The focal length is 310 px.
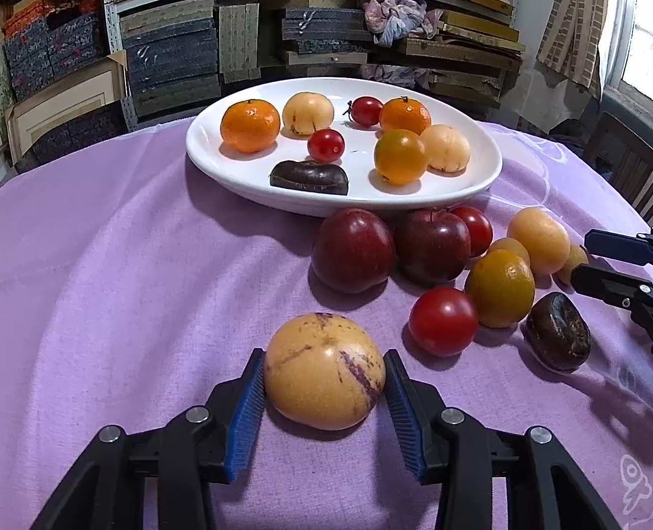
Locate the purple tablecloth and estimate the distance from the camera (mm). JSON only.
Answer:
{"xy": [100, 288], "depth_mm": 136}

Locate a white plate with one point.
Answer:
(485, 173)

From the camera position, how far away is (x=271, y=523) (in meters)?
0.08

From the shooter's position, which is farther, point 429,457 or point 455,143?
point 455,143

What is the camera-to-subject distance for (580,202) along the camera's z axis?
25.6 centimetres

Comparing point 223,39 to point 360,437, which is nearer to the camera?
point 360,437

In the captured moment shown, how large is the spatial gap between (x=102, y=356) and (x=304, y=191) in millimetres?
135

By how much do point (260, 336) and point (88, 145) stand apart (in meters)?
0.40

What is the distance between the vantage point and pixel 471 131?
249mm

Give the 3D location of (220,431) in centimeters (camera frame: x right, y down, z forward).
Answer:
(-2.8, 4.4, 7.0)

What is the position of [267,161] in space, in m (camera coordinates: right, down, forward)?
(-0.045, -0.080, 0.226)

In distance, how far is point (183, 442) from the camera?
0.202ft

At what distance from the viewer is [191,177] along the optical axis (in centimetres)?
21.2

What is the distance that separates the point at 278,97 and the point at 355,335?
28.8cm

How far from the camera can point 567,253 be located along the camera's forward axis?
0.486ft

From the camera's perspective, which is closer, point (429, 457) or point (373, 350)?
point (429, 457)

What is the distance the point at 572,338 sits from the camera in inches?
4.44

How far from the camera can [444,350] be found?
4.76 inches

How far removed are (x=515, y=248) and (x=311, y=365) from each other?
0.13 meters
